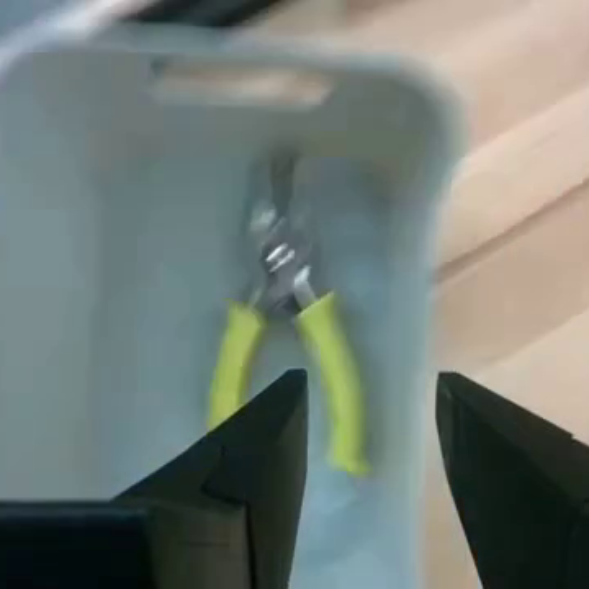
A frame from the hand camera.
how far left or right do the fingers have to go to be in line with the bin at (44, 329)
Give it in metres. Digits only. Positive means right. -0.104
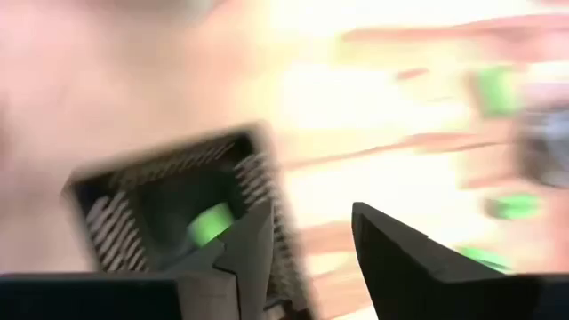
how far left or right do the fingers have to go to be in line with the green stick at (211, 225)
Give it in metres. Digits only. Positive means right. -0.069
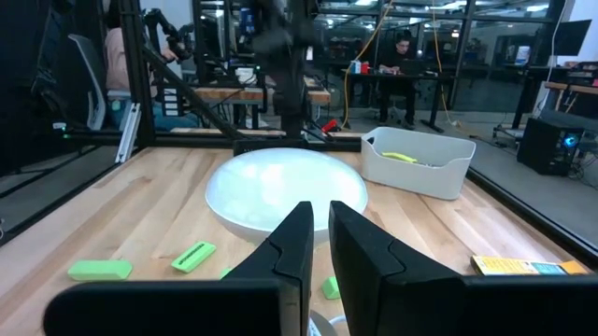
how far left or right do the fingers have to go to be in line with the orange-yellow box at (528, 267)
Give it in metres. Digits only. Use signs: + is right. 0.259
